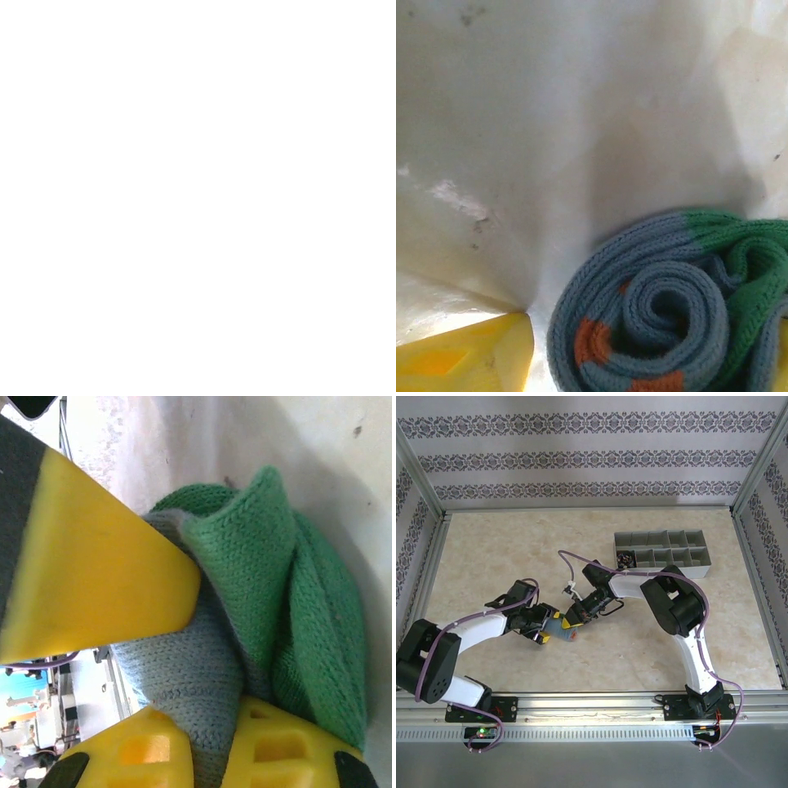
Q: Give the distance from the end effector fingertips to the grey-blue sock at <655, 326>.
A: Roughly 1.6 cm.
